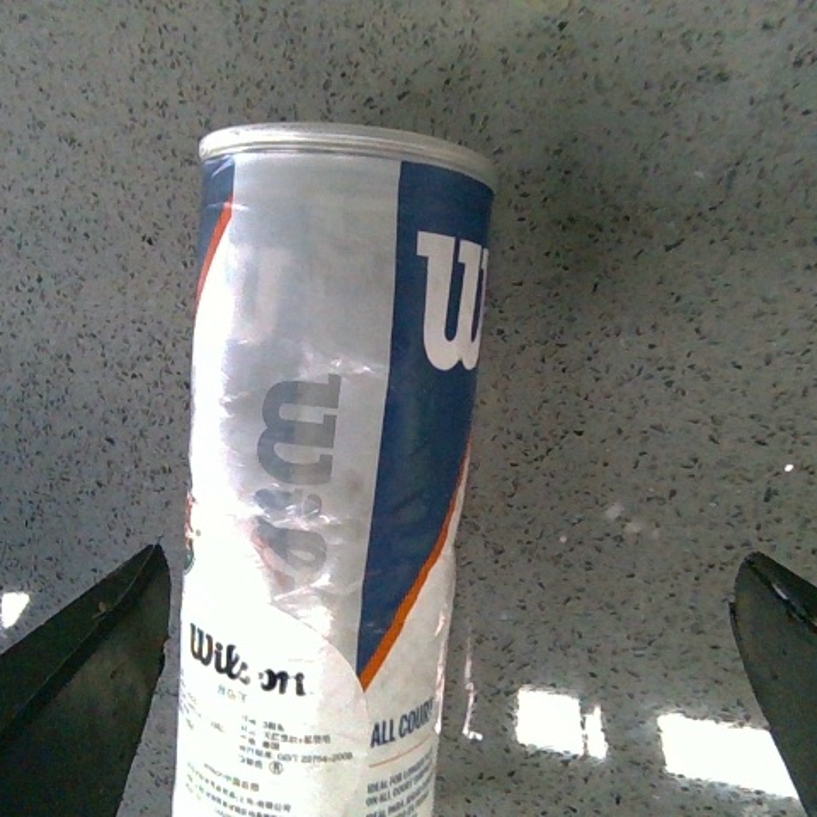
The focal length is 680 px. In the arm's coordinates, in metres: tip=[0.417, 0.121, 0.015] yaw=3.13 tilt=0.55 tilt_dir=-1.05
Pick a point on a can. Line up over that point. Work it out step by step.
Can: pixel (342, 247)
Spot straight below the gripper: (516, 474)
Gap right in the picture: about -0.028 m
Gap up in the picture: about 0.054 m
Picture right, in the arm's axes = (cos(yaw), sin(yaw)) = (cos(3.13), sin(3.13)) = (-1.000, 0.012)
Picture up, in the arm's axes = (-sin(yaw), cos(yaw)) = (-0.012, -1.000)
Move = gap right * picture right + gap up * picture up = -0.028 * (-1.000, 0.012) + 0.054 * (-0.012, -1.000) = (0.027, -0.054) m
New position = tip + move = (0.417, 0.121) + (0.027, -0.054) = (0.444, 0.067) m
Length of the move = sqrt(0.027^2 + (-0.054)^2) = 0.060 m
Lined up before moving (within 0.02 m)? 0.060 >= 0.02, so no
